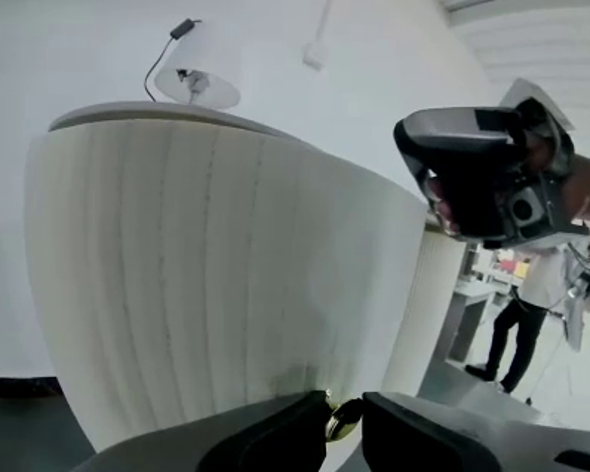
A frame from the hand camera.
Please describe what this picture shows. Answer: A wide-angle view from a gripper shows a pale, curved-looking cabinet with vertical grooves and a white lamp on top, while a hand holds a dark handheld device at the right and a person stands in the background.
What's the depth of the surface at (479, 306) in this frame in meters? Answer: 1.380 m.
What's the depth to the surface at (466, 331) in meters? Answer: 1.413 m.
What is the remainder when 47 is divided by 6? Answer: The remainder is 5.
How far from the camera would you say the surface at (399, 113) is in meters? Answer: 1.109 m.
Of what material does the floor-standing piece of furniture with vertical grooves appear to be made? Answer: It appears to be made of pale wood or a wood-like panelling.
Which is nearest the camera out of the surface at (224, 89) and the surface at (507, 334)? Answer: The surface at (224, 89).
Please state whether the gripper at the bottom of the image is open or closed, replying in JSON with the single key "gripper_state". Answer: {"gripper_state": "closed"}
